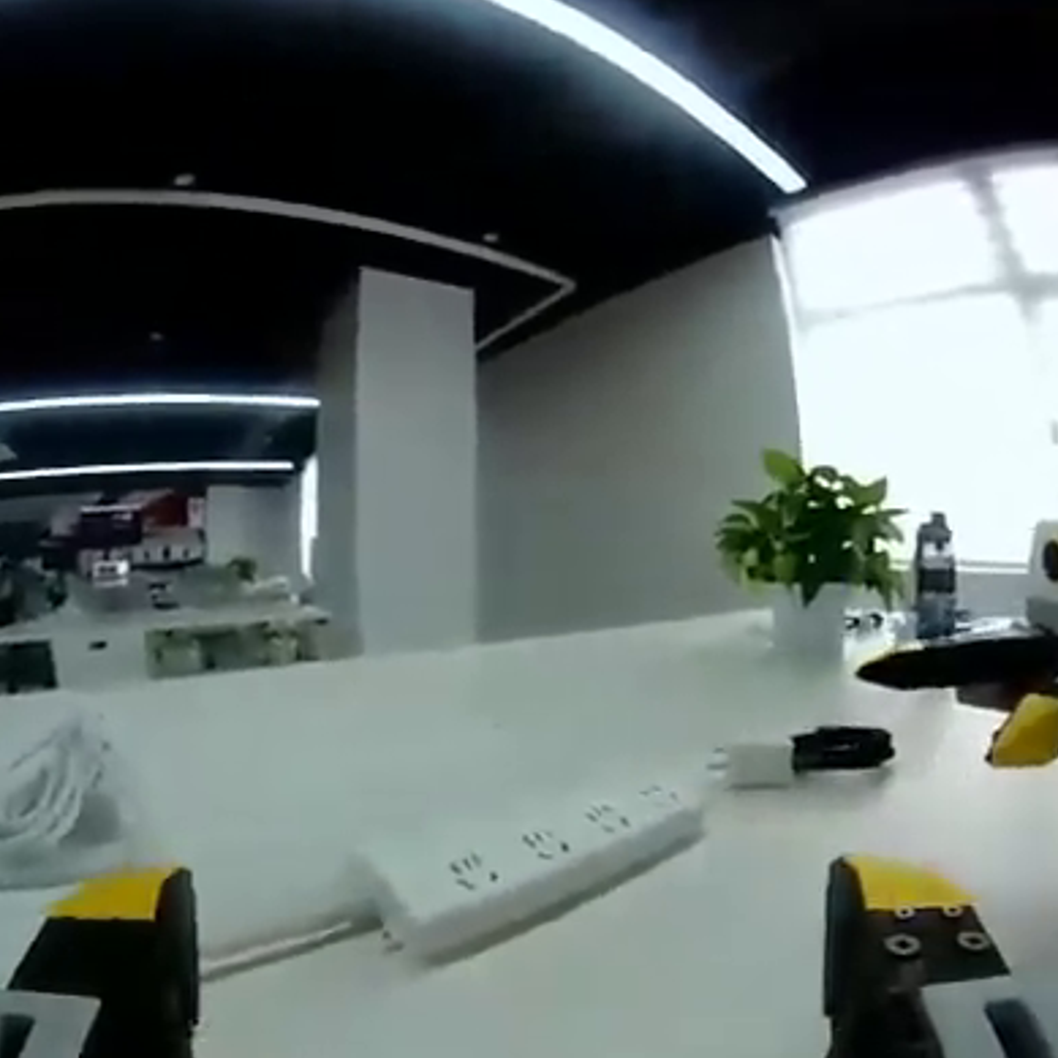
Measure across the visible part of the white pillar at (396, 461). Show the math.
Actual size ≈ 84.7 cm
Endpoints: (319, 461), (474, 461)
Apparent size = 474 − 319 = 155 px
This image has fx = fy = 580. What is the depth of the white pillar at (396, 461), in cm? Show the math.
Depth = focal length × actual size ÷ apparent size = 580 × 84.7 ÷ 155 = 316.9 cm
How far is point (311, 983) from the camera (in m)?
0.20
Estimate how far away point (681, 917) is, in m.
0.25
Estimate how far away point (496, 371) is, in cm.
388.9
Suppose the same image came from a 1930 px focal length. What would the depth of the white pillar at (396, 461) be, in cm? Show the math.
Depth = focal length × actual size ÷ apparent size = 1930 × 84.7 ÷ 155 = 1054.7 cm
